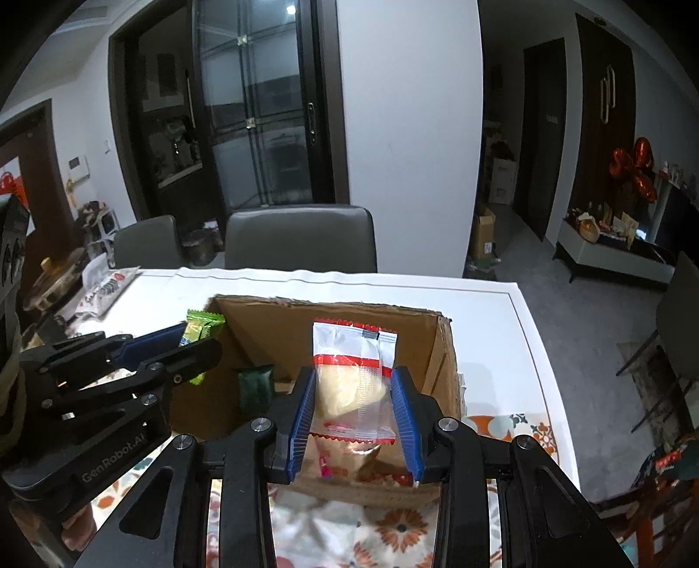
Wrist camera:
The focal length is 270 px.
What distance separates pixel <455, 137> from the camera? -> Approximately 930 millimetres.
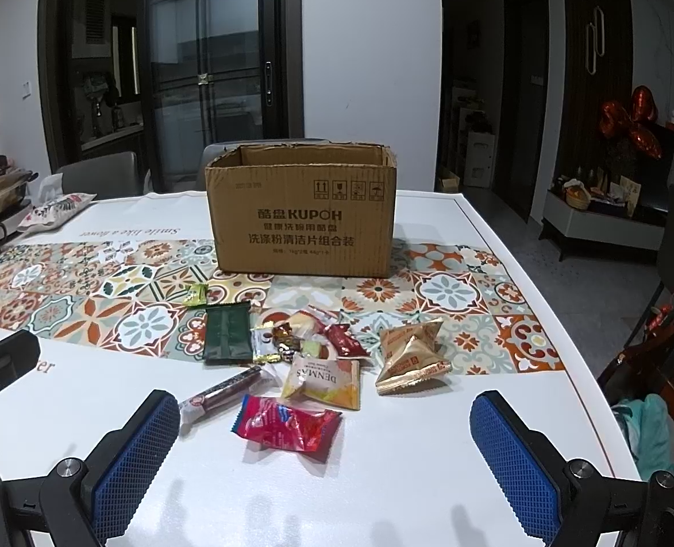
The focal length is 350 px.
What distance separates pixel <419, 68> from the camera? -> Approximately 1297 millimetres.
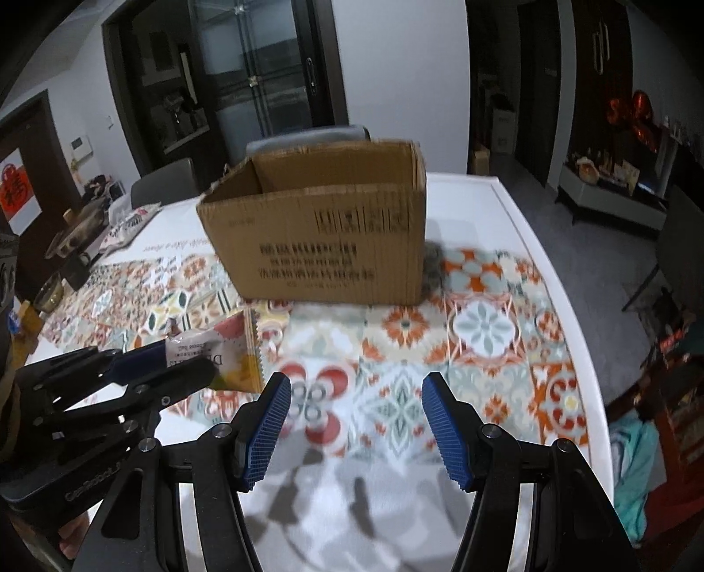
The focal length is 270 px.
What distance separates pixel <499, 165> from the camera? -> Approximately 2465 millimetres.
